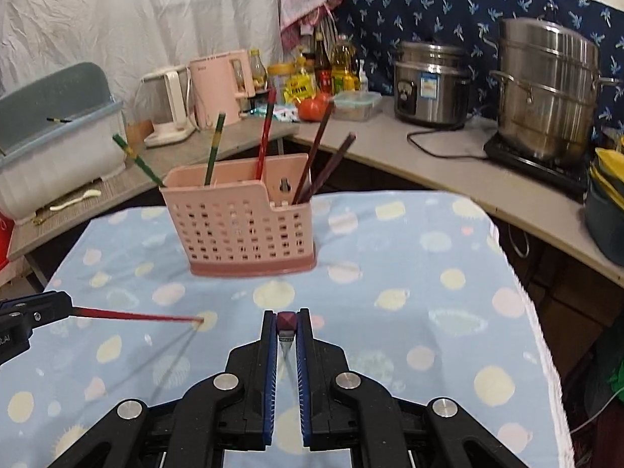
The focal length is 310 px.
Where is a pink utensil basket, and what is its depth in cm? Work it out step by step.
Pixel: (236, 225)
Edges: (174, 225), (311, 212)
Size in pixels = sqrt((311 - 174)^2 + (225 - 212)^2) = 138 px
Physical size: about 18.1 cm
Distance from the camera = focal length * physical size / size in pixels = 310 * 18.1 / 138 = 40.7 cm
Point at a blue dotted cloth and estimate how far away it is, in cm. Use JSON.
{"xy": [412, 284], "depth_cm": 37.2}
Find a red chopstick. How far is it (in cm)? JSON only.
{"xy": [261, 159], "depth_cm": 38.8}
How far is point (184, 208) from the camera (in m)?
0.376
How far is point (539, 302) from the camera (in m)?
0.571
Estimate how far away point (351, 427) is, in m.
0.064
